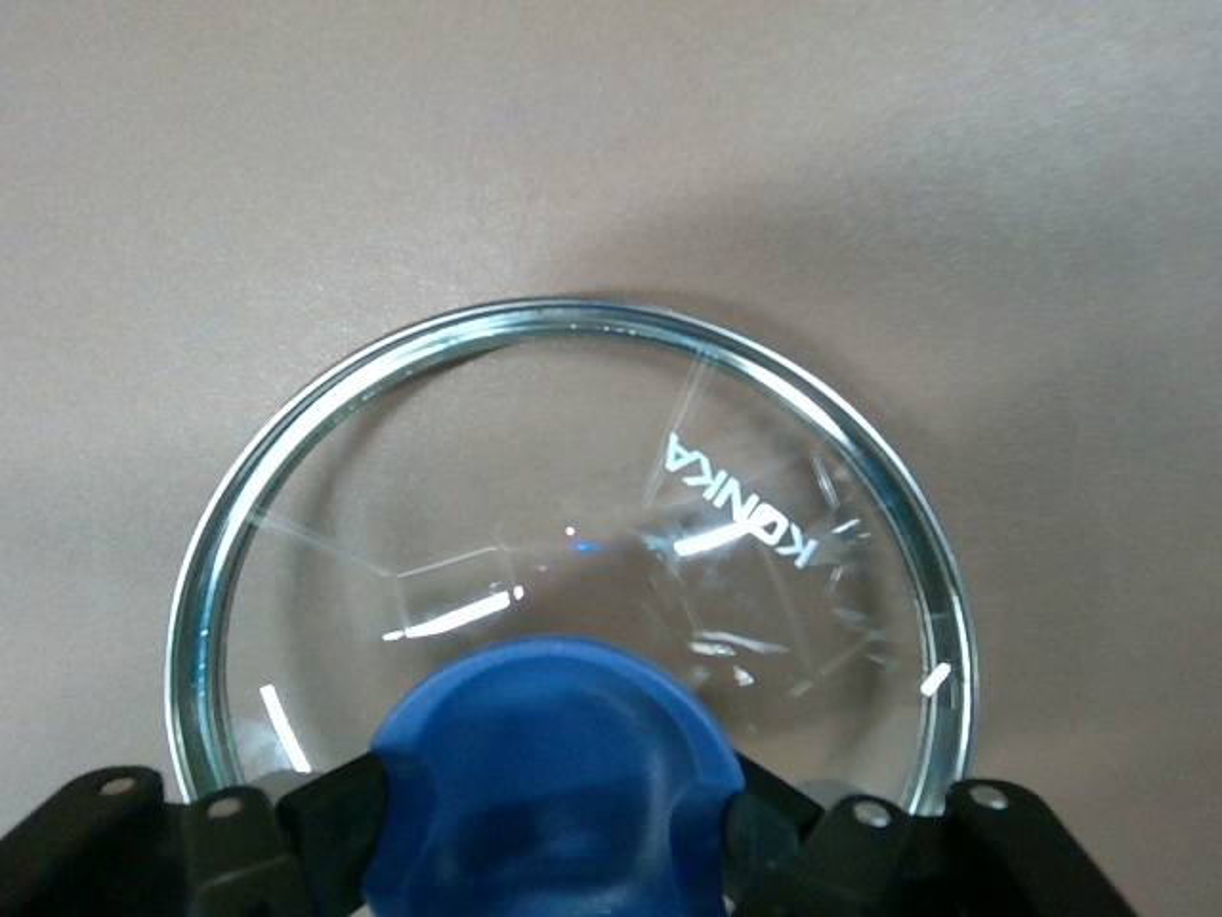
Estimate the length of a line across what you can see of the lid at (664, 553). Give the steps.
True span ≈ 17.5 cm
Endpoints: (194, 544), (954, 560)
Apparent span = √((954 − 194)² + (560 − 544)²) = 760 px
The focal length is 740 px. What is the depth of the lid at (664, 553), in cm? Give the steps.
Depth = focal length × true span / apparent span = 740 × 17.5 / 760 = 17.0 cm
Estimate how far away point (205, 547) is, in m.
0.172
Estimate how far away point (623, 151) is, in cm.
16.0
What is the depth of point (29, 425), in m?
0.182
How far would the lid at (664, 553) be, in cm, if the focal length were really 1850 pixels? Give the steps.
Depth = focal length × true span / apparent span = 1850 × 17.5 / 760 = 42.6 cm
